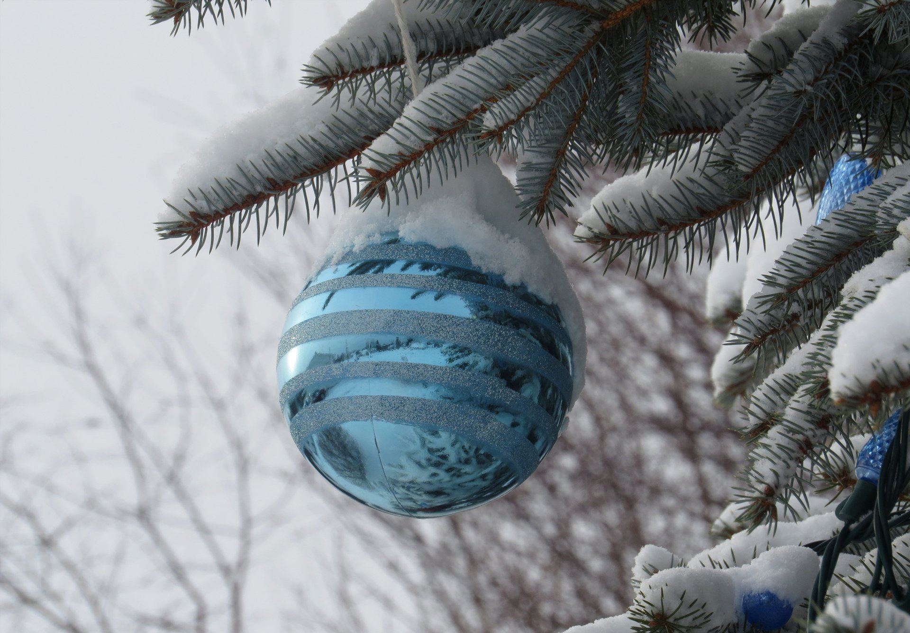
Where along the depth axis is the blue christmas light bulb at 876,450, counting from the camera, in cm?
47.6 cm.
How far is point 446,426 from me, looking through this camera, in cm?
46.0 cm.
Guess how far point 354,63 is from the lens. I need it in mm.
504 mm.
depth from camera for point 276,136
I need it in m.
0.500 m.
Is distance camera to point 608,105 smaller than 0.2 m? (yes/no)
No.
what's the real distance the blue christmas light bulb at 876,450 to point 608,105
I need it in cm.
16.1 cm.
